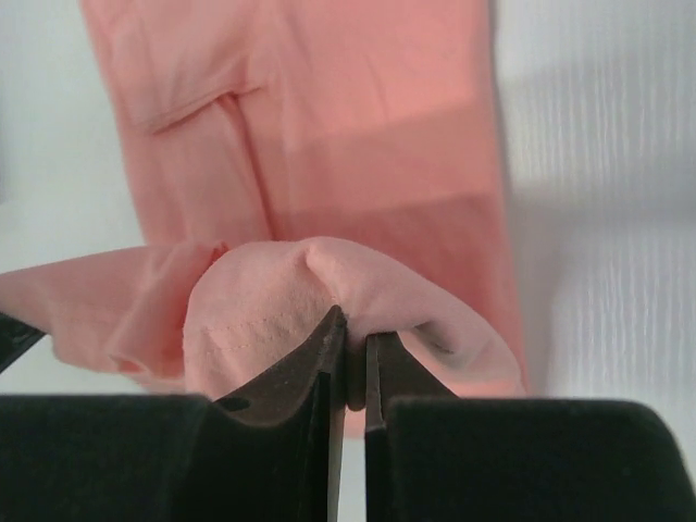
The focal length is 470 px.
Input: i need the depth for the spot at pixel 133,324
Report lengths in cm. Number only.
Output: 18.8
Input: Can you measure the spot at pixel 255,362 to the spot at pixel 133,324? Report lengths in cm. Number only.
Output: 6.5
Input: Estimate depth: the spot at pixel 75,237. Report lengths in cm. Number only.
Output: 36.2
Input: Report the depth value at the spot at pixel 281,169. Report lengths in cm. Number only.
Output: 25.8
Input: What distance is there between the spot at pixel 200,310 and the spot at pixel 75,237? Report lengths in cm. Number only.
Output: 25.6
Input: closest to cam between the spot at pixel 255,362 and the spot at pixel 172,87?
Output: spot at pixel 255,362
Input: The spot at pixel 504,200 from the spot at pixel 281,169, distance? Report lengths in cm. Number only.
Output: 11.9
